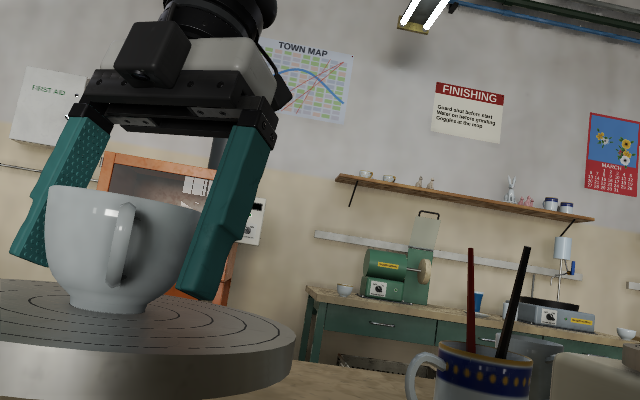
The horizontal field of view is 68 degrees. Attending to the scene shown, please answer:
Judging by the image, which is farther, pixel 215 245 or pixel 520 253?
pixel 520 253

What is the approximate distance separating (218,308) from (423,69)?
3.237m

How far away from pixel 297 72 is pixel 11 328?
124.72 inches

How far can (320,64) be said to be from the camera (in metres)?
3.246

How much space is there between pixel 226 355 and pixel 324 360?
2980 millimetres

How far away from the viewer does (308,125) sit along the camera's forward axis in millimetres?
3190

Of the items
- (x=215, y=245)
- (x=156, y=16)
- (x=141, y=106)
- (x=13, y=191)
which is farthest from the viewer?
(x=156, y=16)

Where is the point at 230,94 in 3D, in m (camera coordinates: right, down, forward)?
(-0.051, -0.060, 0.272)

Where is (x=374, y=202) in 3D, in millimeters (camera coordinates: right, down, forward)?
(364, 17, 3180)

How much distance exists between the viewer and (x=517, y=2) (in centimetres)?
336.5

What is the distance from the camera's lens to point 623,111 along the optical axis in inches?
136.31

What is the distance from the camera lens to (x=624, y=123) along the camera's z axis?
345.0 cm

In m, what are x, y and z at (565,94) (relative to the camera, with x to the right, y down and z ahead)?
(1.765, -0.758, 3.427)

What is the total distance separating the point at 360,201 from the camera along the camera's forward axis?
317.0cm

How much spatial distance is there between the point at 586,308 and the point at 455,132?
4.916ft

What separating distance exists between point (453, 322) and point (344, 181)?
1.118 m

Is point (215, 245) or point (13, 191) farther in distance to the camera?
point (13, 191)

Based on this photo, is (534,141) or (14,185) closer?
(14,185)

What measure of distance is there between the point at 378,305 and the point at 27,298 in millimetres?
2237

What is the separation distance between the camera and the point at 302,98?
3.204 meters

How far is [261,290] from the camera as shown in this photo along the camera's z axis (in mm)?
3032

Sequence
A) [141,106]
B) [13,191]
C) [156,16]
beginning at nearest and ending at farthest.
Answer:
1. [141,106]
2. [13,191]
3. [156,16]

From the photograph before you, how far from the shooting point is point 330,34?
3.281 metres
